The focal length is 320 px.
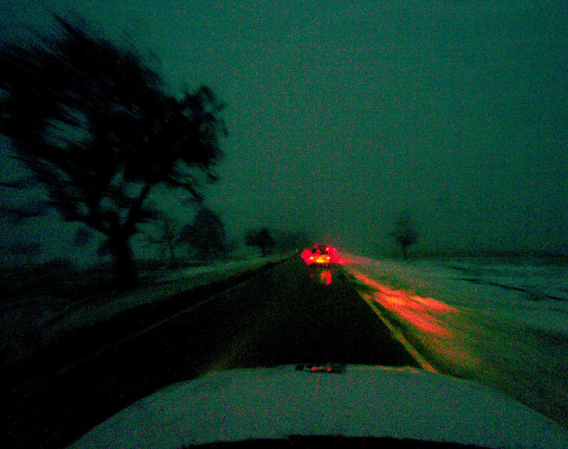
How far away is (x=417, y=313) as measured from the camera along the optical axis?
626 centimetres

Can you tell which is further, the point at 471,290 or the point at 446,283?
the point at 446,283

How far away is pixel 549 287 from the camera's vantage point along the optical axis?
11625mm

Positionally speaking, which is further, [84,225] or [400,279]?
[400,279]

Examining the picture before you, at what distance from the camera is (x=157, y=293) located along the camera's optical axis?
1014 centimetres

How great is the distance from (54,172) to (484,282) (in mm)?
16919

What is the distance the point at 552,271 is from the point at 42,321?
24538 mm

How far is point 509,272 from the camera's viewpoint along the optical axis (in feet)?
61.0

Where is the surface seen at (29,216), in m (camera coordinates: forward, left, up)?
(13.00, 9.35, 0.25)

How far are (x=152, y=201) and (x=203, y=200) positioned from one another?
369 centimetres

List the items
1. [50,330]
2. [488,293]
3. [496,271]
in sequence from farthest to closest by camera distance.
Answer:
[496,271]
[488,293]
[50,330]

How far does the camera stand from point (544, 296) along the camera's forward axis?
29.9ft

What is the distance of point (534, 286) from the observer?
39.0ft

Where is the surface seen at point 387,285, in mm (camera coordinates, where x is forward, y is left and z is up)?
(10763, -3723, -2119)

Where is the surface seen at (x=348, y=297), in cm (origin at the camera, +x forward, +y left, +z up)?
(898, -194, -211)

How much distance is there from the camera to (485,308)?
22.3 ft

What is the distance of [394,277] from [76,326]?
1281cm

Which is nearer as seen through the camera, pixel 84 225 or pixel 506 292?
pixel 506 292

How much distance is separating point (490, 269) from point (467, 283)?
9679 mm

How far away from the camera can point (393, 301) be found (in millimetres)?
7922

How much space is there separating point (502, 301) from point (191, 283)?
1042 cm

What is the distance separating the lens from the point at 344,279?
14.1 meters

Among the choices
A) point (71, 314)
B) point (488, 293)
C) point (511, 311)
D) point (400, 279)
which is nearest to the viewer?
point (511, 311)
